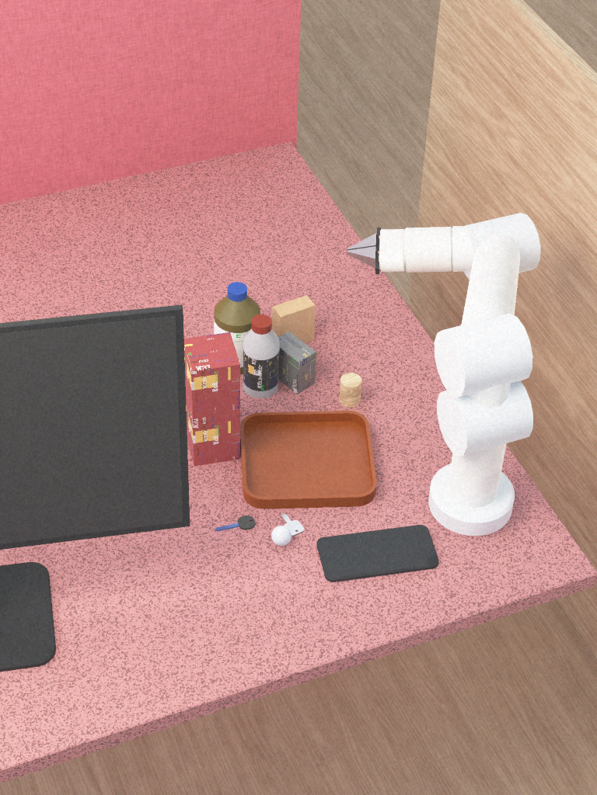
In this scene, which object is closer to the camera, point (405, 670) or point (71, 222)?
point (71, 222)

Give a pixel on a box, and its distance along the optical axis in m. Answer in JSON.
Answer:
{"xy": [295, 318], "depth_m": 2.357}

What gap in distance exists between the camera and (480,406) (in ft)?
6.54

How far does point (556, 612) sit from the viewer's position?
9.537 ft

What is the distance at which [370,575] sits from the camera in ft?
6.77

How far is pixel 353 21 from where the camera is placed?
445.0cm

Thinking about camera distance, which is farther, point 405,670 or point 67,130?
point 405,670

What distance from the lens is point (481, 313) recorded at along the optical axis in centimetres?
203.9

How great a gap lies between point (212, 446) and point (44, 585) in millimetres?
321

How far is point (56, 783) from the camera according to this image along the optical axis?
2612 millimetres

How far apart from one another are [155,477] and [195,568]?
0.827 ft

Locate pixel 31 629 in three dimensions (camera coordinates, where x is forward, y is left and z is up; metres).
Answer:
(1.977, 0.346, -0.300)

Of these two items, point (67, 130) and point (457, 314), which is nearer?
point (67, 130)

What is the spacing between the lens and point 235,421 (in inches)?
85.11

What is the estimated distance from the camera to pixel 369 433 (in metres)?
2.24

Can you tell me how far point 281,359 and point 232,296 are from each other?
12.6cm

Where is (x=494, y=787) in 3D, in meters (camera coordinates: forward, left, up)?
(2.630, -0.337, -0.672)

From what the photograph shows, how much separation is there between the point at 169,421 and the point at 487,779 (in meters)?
1.16
